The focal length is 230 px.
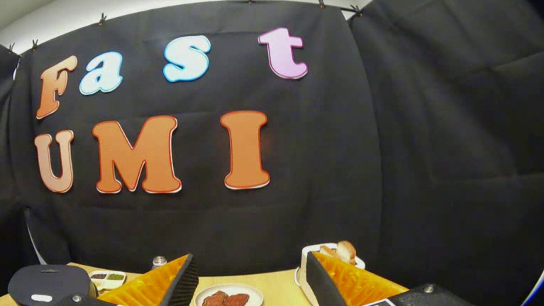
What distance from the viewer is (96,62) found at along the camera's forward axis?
0.711 meters

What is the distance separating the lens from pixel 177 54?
76.9 cm

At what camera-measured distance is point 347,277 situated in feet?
0.344

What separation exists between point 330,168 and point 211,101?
0.522 m

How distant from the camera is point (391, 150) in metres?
0.811

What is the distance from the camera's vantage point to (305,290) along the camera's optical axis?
1.734 feet

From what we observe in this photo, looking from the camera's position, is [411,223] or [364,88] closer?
[411,223]

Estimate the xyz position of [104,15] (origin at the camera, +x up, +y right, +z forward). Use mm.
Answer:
(850, -857, 740)

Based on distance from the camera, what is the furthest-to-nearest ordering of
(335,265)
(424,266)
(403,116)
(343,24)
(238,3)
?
1. (343,24)
2. (238,3)
3. (403,116)
4. (424,266)
5. (335,265)

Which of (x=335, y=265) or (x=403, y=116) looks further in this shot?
(x=403, y=116)

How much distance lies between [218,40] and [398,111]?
0.777 meters

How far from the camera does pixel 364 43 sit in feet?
2.981

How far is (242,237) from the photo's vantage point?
2.558ft

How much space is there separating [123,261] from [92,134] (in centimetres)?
60.7

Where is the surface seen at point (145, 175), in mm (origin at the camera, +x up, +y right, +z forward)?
(-93, -450, 721)

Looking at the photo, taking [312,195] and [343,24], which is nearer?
[312,195]

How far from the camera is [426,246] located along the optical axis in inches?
23.39

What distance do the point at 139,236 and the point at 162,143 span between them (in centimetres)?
41.8

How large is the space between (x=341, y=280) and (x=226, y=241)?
75.3 cm

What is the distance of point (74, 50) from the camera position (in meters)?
0.690

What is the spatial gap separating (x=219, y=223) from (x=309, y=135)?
0.496 metres

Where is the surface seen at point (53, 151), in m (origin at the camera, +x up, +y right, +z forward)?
(0.011, -0.954, 0.654)

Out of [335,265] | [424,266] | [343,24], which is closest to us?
[335,265]
